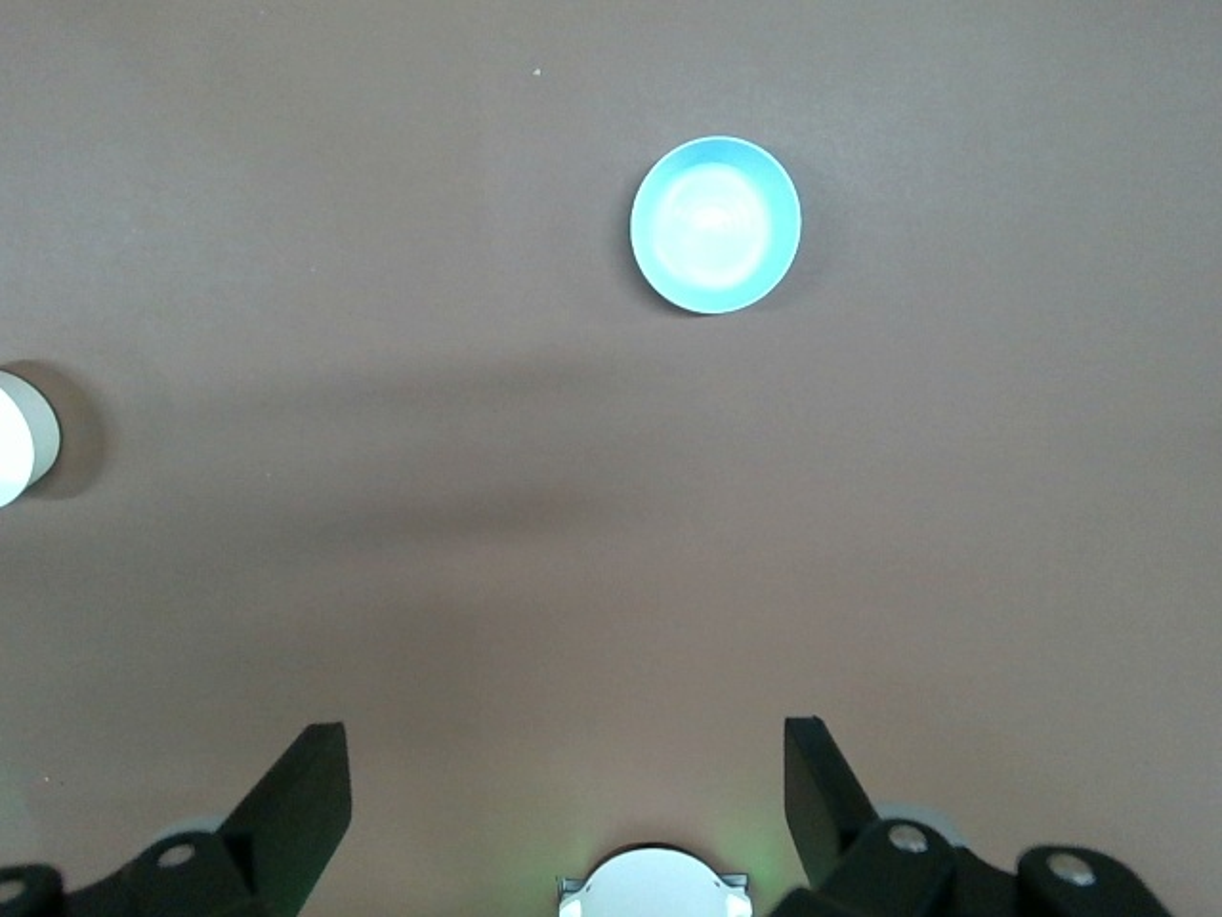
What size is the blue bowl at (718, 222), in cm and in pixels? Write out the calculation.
Actual span ~ 12.4 cm
Opposite edges: (716, 138), (716, 314)
Apparent span = 314 - 138 = 176 px
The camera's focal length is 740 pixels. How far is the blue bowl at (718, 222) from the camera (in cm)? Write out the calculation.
Depth = focal length * actual span / apparent span = 740 * 12.4 / 176 = 52.1 cm
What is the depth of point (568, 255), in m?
0.57
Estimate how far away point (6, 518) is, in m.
0.64
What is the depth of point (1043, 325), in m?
0.57
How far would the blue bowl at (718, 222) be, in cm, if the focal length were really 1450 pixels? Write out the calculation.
Depth = focal length * actual span / apparent span = 1450 * 12.4 / 176 = 102.2 cm
